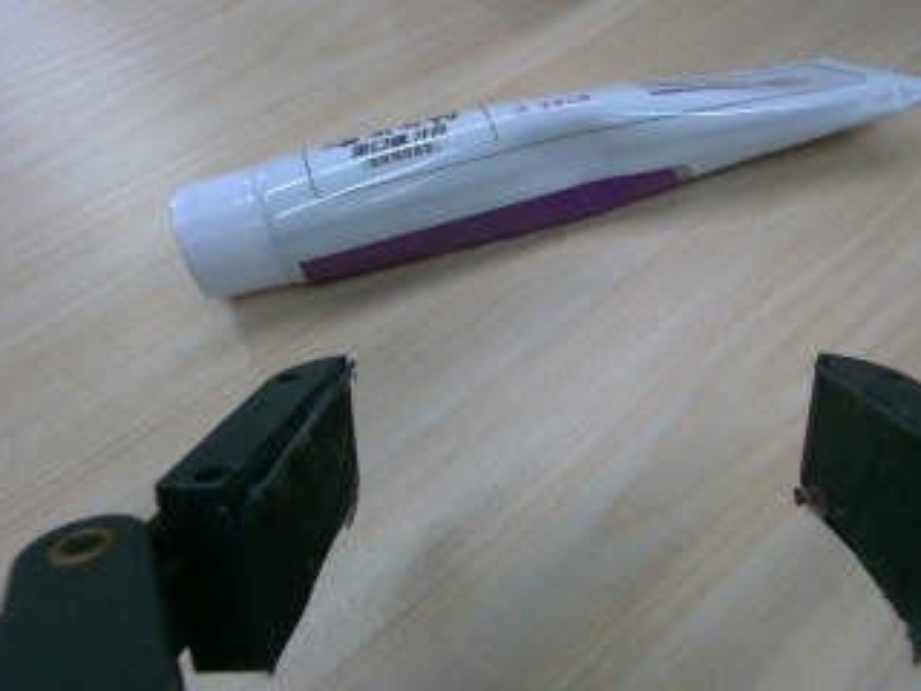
I'm about to grab the white toothpaste tube near [499, 159]. How wide is it (m)? Digits only. 0.031
Along its longest axis, how long is the white toothpaste tube near [499, 159] (m)? Digits only. 0.190
Please tell me the depth of the white toothpaste tube near [499, 159] as seen from the camera. (in m) Digits only. 0.150
